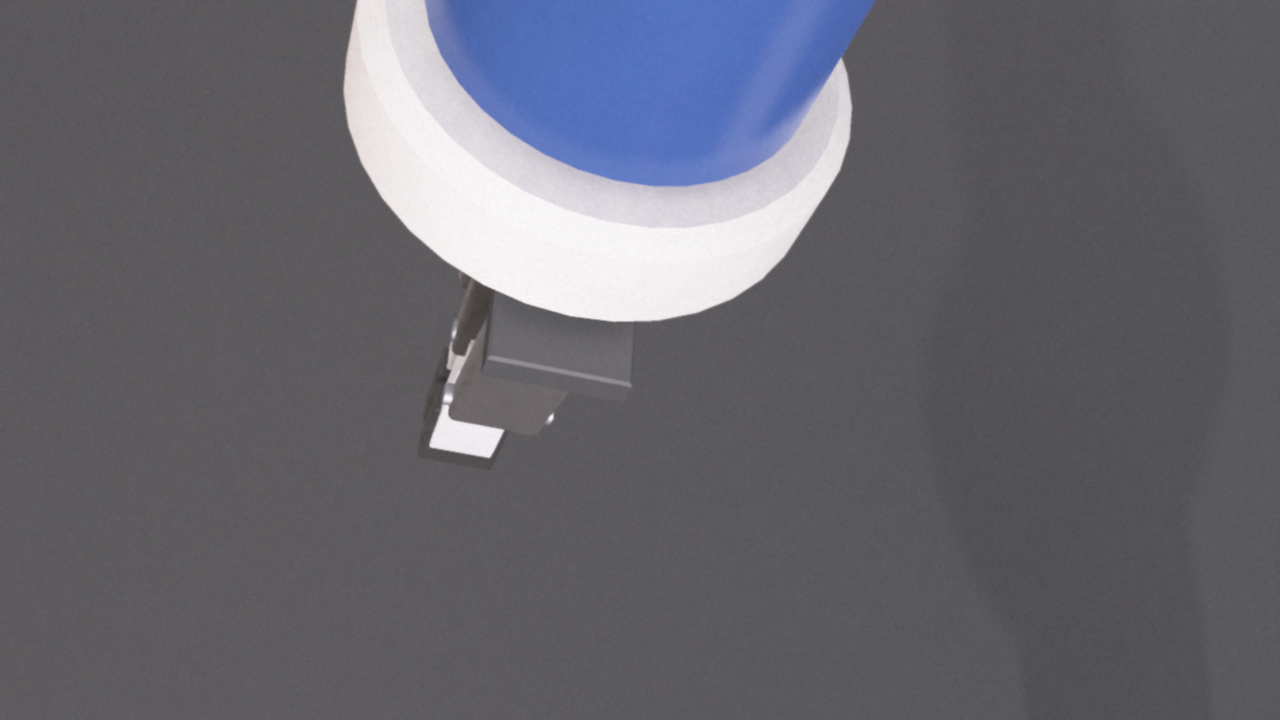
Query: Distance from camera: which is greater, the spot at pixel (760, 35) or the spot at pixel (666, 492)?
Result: The spot at pixel (666, 492)
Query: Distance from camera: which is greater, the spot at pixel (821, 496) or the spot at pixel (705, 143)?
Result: The spot at pixel (821, 496)
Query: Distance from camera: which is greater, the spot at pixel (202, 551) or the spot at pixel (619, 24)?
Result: The spot at pixel (202, 551)
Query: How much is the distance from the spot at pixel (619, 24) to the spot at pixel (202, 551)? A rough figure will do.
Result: 56 cm
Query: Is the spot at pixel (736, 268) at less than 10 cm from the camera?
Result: No
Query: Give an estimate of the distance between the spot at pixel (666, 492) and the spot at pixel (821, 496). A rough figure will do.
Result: 7 cm
